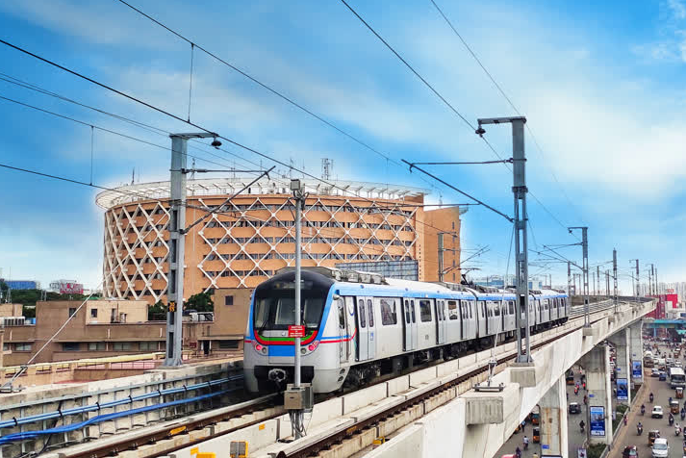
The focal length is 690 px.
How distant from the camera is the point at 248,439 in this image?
12.6m

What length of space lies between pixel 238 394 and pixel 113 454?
7780 mm

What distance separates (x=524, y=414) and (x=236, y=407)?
12.2 metres

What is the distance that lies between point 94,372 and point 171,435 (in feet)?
72.7

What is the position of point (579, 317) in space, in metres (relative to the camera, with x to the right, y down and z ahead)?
(25.80, 9.61, 75.43)

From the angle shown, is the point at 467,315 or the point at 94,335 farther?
the point at 94,335

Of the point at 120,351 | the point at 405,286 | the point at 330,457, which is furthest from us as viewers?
the point at 120,351

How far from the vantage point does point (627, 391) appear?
261 feet

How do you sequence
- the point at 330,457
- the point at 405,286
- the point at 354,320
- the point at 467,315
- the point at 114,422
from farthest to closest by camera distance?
the point at 467,315 > the point at 405,286 > the point at 354,320 > the point at 114,422 > the point at 330,457

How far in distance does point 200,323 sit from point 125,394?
43504 mm

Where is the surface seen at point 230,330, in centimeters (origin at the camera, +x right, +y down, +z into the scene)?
(-945, 854, 5814)

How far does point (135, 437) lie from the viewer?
12820 mm

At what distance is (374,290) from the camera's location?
67.3ft

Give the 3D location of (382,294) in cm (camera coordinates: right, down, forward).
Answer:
(120, 200, 2100)

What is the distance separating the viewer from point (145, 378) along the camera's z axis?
17493mm

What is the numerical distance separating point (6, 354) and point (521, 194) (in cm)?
4447

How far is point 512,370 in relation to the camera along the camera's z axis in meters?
20.5

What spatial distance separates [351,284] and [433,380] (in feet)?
15.9

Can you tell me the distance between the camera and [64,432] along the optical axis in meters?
13.5

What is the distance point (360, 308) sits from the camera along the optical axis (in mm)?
19205

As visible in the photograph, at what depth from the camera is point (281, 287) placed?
18.0m

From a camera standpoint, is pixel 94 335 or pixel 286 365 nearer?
pixel 286 365
